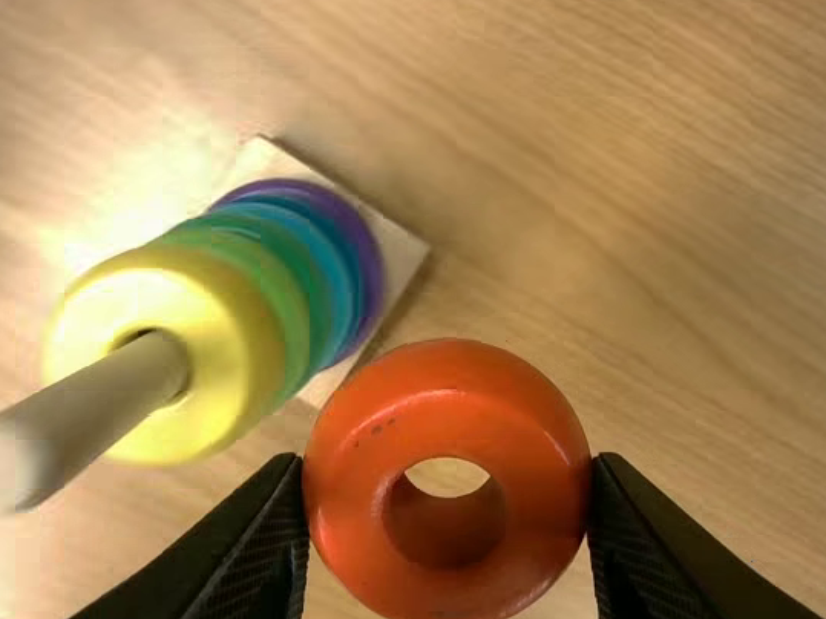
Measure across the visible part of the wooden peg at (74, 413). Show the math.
True size ≈ 1.4 cm
Edge pixels: (57, 382), (97, 456)
Apparent size = √((97 − 57)² + (456 − 382)²) = 84 px
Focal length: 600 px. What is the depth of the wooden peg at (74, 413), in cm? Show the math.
Distance from the camera = focal length × true size ÷ apparent size = 600 × 1.4 ÷ 84 = 10.0 cm
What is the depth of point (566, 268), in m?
0.27
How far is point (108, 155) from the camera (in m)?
0.25
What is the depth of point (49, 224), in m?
0.26
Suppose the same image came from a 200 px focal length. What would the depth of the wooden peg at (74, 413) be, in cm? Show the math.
Distance from the camera = focal length × true size ÷ apparent size = 200 × 1.4 ÷ 84 = 3.3 cm
